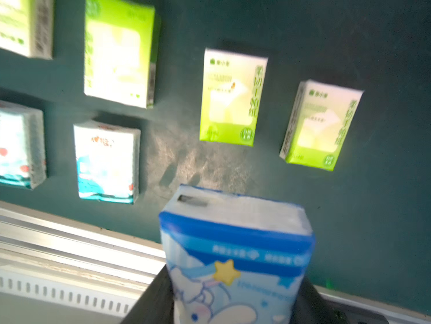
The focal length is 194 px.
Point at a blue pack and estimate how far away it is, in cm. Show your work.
Position in the image: (233, 229)
Edges: (165, 266), (308, 266)
Size in pixels = 308 − 165 = 143 px
Physical size ≈ 5.4 cm
Distance from the camera = focal length × physical size ÷ size in pixels = 194 × 5.4 ÷ 143 = 7.3 cm
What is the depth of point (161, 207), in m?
0.23
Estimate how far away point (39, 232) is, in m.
0.24
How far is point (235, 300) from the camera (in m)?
0.08
